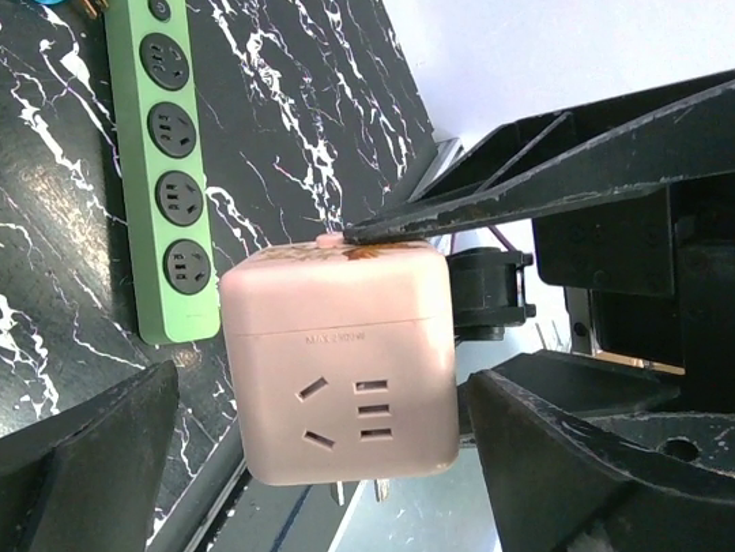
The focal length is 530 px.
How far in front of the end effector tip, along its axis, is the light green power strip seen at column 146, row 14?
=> 276 mm
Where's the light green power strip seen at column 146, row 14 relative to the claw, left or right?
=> left
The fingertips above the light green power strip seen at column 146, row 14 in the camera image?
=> no
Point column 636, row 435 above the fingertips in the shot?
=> no
